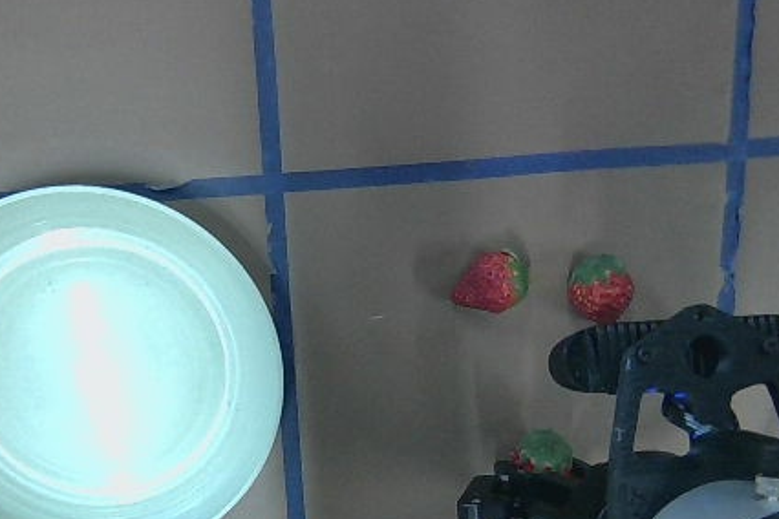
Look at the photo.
**In the photo, does the plate at pixel [85, 360] lie right or left of the strawberry at pixel [600, 287]?**
Left

**Does the strawberry at pixel [600, 287] span more than 1 cm in width? Return a boolean.**
True

